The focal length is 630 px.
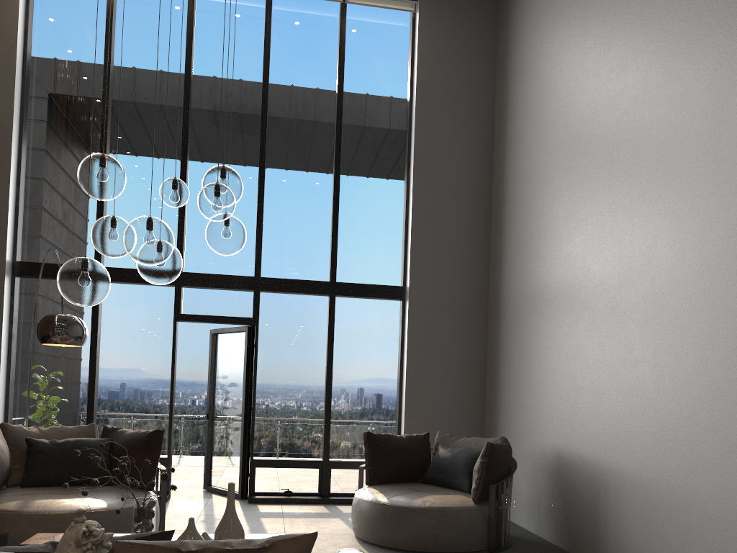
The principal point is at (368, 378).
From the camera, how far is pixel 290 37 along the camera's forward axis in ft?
24.0

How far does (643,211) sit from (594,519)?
2.28 m

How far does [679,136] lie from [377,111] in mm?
4278

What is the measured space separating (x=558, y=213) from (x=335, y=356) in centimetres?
295

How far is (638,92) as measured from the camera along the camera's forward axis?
4.46 metres

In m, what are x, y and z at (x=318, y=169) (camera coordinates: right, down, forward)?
(-0.58, -2.44, 7.34)

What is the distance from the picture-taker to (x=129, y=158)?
7.01 meters

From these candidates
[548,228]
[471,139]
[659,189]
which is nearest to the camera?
[659,189]

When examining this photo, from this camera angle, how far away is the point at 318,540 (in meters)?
5.28

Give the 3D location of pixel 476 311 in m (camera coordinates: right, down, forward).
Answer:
(1.26, -0.79, 7.33)

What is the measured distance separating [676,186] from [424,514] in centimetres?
289

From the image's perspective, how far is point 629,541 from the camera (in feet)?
14.3

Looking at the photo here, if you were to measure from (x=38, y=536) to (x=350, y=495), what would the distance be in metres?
4.05

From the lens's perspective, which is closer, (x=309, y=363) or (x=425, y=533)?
(x=425, y=533)

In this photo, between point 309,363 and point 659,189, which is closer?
point 659,189

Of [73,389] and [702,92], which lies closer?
[702,92]

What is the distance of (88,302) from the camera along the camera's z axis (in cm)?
299

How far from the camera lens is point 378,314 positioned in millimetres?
7421

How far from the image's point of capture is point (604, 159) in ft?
16.0

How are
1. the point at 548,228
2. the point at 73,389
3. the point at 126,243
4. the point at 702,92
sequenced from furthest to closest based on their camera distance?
the point at 73,389 > the point at 548,228 > the point at 702,92 > the point at 126,243

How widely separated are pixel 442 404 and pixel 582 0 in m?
4.10

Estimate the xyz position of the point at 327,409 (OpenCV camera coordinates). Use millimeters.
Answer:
(-465, 345, 7200)

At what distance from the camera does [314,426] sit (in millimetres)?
7277
